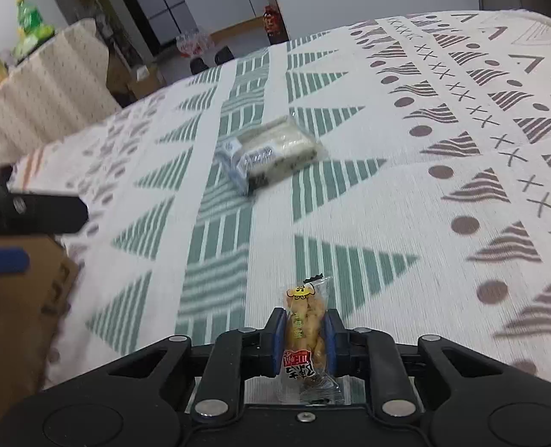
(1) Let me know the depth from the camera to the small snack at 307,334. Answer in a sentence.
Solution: From the lens, the small snack at 307,334 is about 123 millimetres away.
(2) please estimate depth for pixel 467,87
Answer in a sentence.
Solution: The camera sees pixel 467,87 at a depth of 239 millimetres.
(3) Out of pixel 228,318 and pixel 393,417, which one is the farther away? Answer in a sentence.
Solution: Of the two, pixel 228,318 and pixel 393,417, the farther is pixel 228,318.
